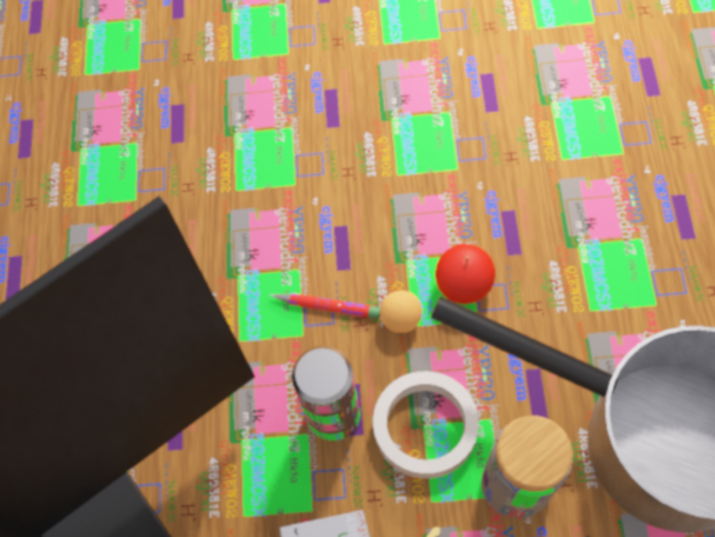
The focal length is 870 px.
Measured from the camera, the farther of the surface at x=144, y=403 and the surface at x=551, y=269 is the surface at x=551, y=269.
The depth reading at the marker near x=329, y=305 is 35.3 inches.
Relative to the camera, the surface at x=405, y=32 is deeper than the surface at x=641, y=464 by 9.4 inches.
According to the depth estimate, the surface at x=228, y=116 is 40.2 inches from the camera.
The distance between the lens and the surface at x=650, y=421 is 32.9 inches.
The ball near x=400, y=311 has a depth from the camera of 33.8 inches.
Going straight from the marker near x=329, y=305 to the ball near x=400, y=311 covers 3.2 inches.
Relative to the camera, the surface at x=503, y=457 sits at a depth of 27.4 inches.
